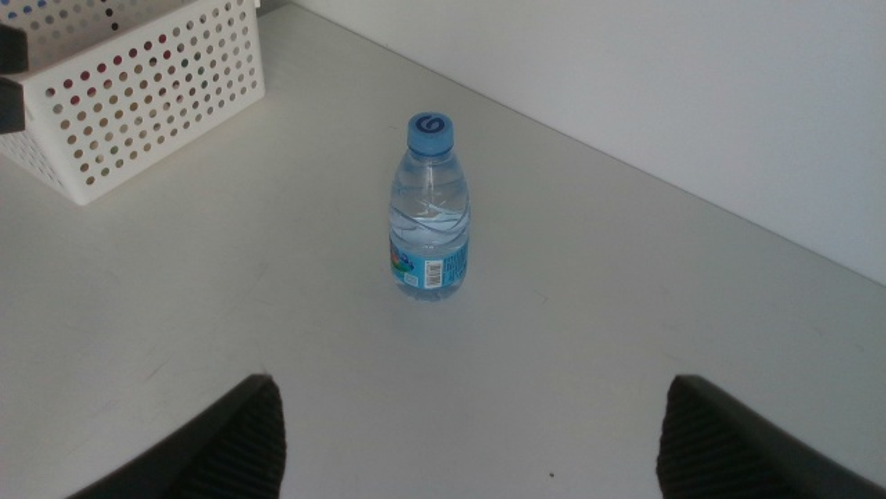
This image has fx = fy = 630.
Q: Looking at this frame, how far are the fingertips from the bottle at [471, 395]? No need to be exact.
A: About 14 in.
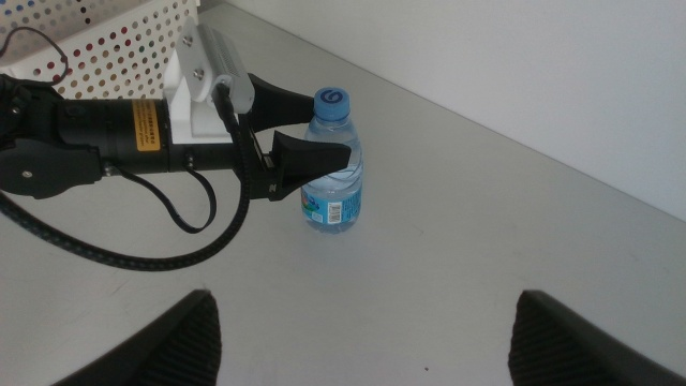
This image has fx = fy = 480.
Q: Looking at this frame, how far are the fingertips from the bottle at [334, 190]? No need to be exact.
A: About 14 in.
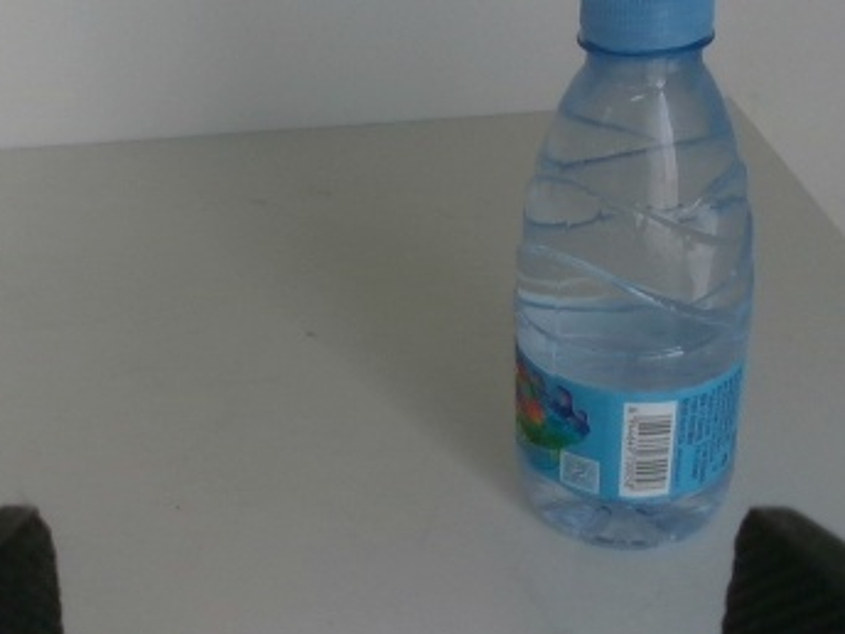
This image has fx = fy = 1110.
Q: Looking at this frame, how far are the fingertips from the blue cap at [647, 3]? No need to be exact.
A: About 7 in.
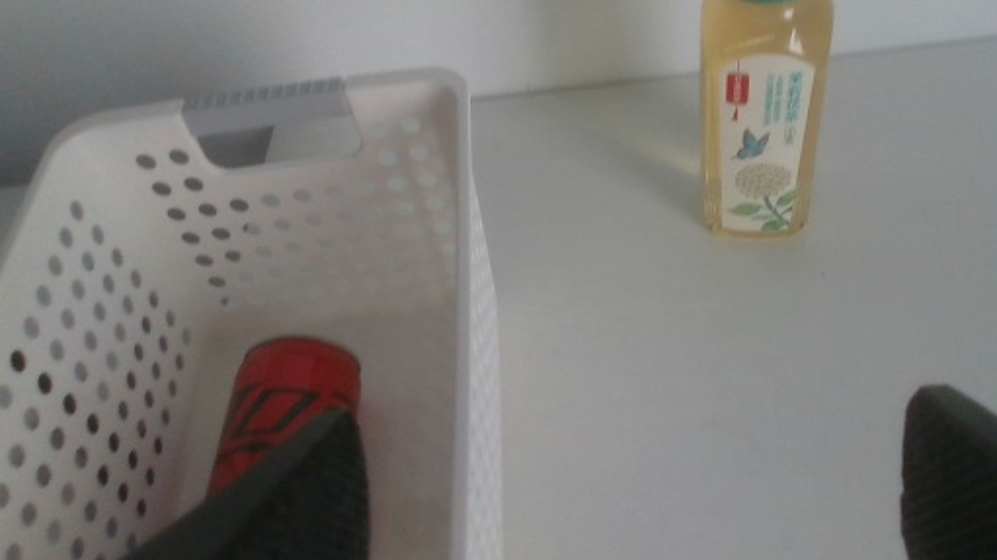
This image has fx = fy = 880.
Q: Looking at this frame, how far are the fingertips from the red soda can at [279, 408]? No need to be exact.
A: About 12 in.
